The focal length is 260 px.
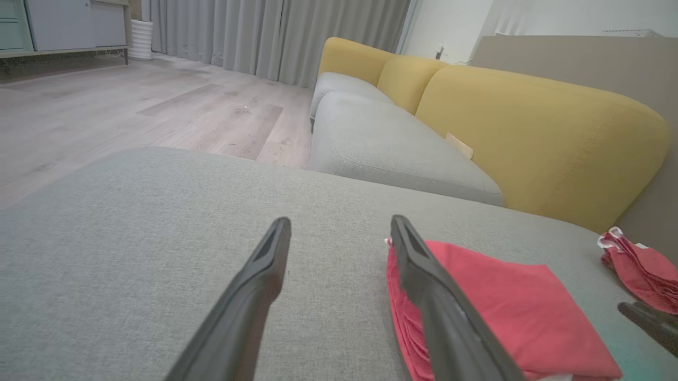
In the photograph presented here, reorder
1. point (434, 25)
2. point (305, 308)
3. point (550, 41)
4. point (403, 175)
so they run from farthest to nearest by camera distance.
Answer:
point (434, 25) > point (550, 41) > point (403, 175) > point (305, 308)

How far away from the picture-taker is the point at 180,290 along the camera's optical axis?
20.6cm

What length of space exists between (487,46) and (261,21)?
2758mm

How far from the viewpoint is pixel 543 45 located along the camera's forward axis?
115.8 centimetres

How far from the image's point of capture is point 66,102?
1314mm

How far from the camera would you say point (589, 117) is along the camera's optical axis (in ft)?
2.088

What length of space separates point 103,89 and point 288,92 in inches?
68.56

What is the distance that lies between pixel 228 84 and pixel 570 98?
8.945ft

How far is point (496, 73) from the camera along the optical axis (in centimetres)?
107.7

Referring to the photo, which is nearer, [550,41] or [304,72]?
[550,41]

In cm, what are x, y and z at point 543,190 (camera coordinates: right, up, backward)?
(58.1, 3.1, -71.7)

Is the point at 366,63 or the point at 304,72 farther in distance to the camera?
the point at 304,72

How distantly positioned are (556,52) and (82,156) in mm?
2003

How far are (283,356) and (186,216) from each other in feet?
0.609

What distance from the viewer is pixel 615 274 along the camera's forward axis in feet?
1.303

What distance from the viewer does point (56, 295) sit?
0.180 metres

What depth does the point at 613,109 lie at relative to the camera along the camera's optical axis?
60.7 centimetres

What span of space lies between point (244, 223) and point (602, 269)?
55.2 cm

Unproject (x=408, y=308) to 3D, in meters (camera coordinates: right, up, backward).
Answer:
(0.057, -0.088, -0.210)

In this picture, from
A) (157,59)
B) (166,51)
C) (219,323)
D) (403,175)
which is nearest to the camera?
(219,323)

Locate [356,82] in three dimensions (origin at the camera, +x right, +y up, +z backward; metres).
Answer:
(0.162, 1.072, -2.310)

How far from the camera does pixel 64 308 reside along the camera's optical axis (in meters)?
0.174
